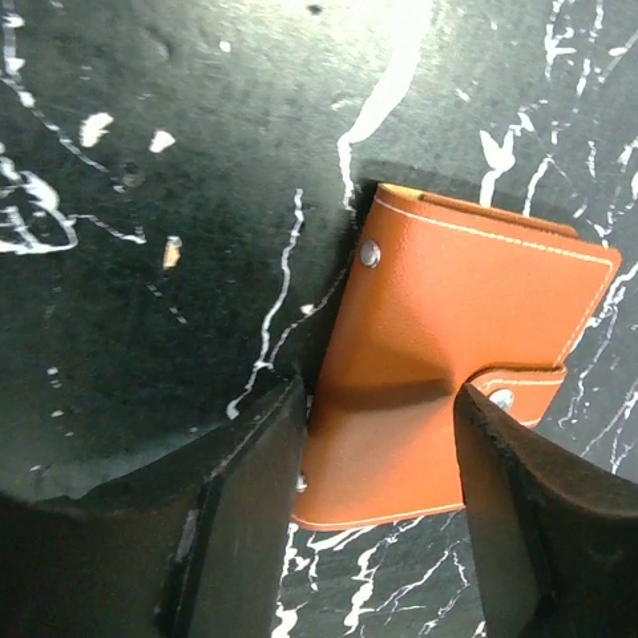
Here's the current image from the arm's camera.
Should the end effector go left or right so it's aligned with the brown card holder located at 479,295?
Right
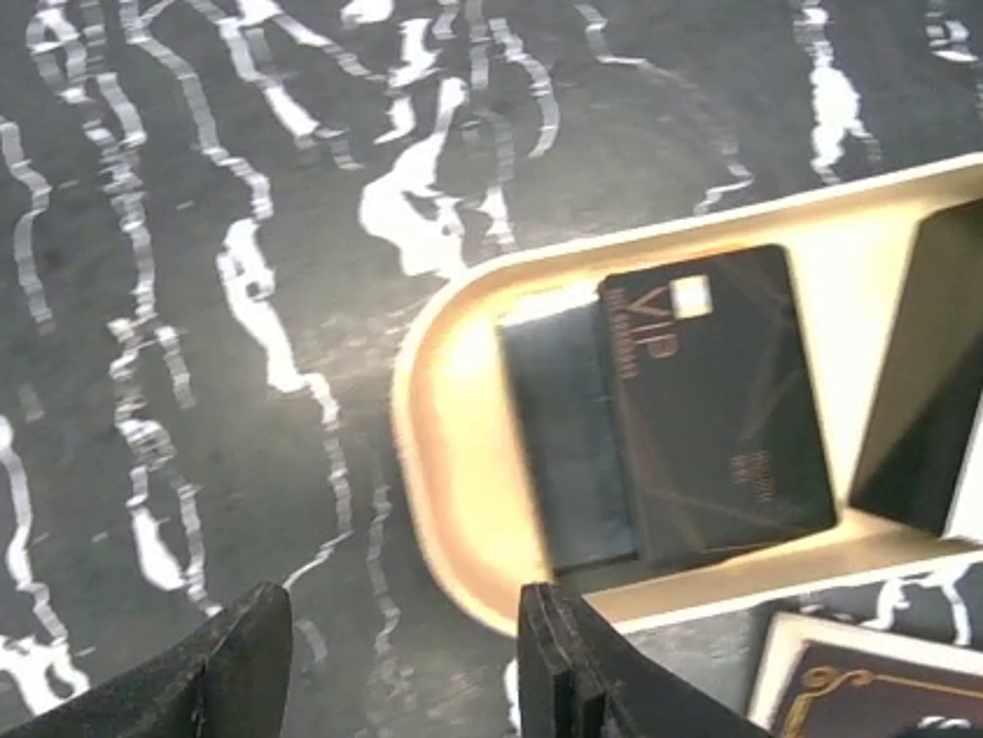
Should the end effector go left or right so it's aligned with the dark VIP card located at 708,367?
Right
